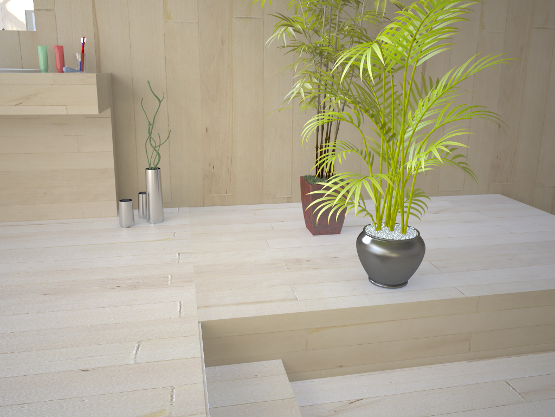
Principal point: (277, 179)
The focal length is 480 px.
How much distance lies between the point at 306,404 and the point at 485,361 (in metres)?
0.74

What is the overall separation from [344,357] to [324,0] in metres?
1.59

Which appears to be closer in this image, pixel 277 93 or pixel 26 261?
pixel 26 261

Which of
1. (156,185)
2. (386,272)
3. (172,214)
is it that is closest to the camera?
(386,272)

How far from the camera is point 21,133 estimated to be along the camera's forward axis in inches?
96.7

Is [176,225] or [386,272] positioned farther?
[176,225]

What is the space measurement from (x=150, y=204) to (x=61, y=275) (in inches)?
27.5

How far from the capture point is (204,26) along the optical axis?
8.69 feet

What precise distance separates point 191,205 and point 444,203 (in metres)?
1.56

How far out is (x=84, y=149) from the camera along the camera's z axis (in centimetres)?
253

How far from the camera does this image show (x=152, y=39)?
2.61 meters

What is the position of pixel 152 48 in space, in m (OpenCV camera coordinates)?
(-0.69, -0.71, 2.62)

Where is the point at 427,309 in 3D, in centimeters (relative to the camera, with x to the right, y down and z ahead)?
(54, 47, 173)

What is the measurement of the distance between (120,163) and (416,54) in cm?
188

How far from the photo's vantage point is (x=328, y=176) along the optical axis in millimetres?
2350

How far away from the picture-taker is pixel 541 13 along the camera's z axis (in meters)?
3.04

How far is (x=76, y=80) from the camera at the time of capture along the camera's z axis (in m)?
2.09

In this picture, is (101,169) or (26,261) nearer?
(26,261)

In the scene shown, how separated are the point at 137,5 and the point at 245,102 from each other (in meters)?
0.77

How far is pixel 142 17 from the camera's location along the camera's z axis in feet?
8.45

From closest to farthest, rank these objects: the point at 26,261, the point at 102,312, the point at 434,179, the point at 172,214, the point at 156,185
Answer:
the point at 102,312, the point at 26,261, the point at 156,185, the point at 172,214, the point at 434,179

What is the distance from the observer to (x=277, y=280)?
1.87m

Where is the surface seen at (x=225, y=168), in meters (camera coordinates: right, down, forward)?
(-0.31, -0.07, 2.85)
